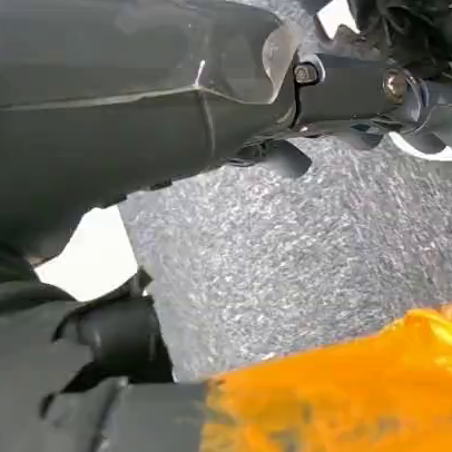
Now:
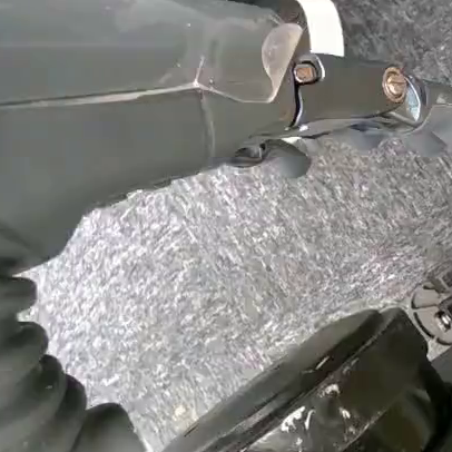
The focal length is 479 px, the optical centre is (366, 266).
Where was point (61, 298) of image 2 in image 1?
[239, 272]
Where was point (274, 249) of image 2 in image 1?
[439, 262]
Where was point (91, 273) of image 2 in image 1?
[265, 254]
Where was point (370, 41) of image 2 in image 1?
out of view
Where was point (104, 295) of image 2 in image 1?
[273, 277]
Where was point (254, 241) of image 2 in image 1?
[420, 249]
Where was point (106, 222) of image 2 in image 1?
[284, 209]
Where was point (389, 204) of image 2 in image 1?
out of view
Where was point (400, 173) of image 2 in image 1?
out of view
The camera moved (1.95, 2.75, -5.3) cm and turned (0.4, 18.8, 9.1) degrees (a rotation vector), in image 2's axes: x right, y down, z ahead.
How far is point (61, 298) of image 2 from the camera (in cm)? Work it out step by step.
Same point in image 1: (239, 272)
Lens distortion: small
Corrected for the turn = (239, 272) rotated by (-0.4, -18.8, -9.1) degrees = (51, 314)
Shift in y = 314 − 298 = 16 px
Pixels from centre = 314 − 266 = 48 px
Depth = (focal length × move down − pixels from centre × move ahead) ÷ shift = (479 × 2.75 − 48 × (-5.3)) ÷ 16 = (1317.25 − (-254.4)) ÷ 16 = 1571.65 ÷ 16 = 98.2 cm
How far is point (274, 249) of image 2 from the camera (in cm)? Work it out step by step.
Same point in image 1: (439, 262)
Lens distortion: small
Corrected for the turn = (439, 262) rotated by (-0.4, -18.8, -9.1) degrees = (280, 266)
Shift in y = 266 − 249 = 17 px
Pixels from centre = 266 − 266 = 0 px
Depth = (focal length × move down − pixels from centre × move ahead) ÷ shift = (479 × 2.75 − 0 × (-5.3)) ÷ 17 = (1317.25 − 0) ÷ 17 = 1317.25 ÷ 17 = 77.5 cm
